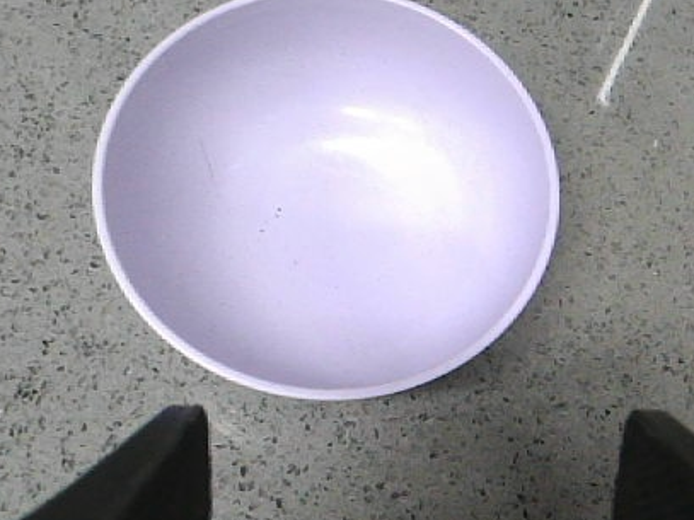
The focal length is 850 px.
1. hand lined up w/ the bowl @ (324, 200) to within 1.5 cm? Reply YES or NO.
NO
